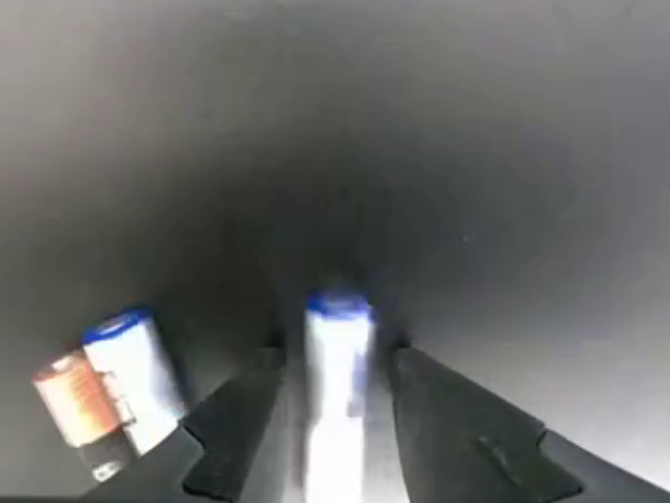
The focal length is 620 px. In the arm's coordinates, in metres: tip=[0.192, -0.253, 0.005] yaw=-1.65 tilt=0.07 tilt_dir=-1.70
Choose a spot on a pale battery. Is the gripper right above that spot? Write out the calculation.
Pale battery: at (334, 414)
Spot straight below the gripper: (338, 369)
Gap right in the picture ≈ -0.002 m
Gap up in the picture ≈ -0.006 m
Picture right, in the arm's axes = (cos(yaw), sin(yaw)) = (cos(-1.65), sin(-1.65)) = (-0.079, -0.997)
Picture up, in the arm's axes = (-sin(yaw), cos(yaw)) = (0.997, -0.079)
Move = gap right * picture right + gap up * picture up = -0.002 * (-0.079, -0.997) + (-0.006) * (0.997, -0.079) = (-0.006, 0.002) m
Goal = tip + move = (0.192, -0.253) + (-0.006, 0.002) = (0.186, -0.251) m
Length of the move = sqrt((-0.006)^2 + 0.002^2) = 0.006 m
Lined up (within 0.02 m)? 0.006 < 0.02, so yes
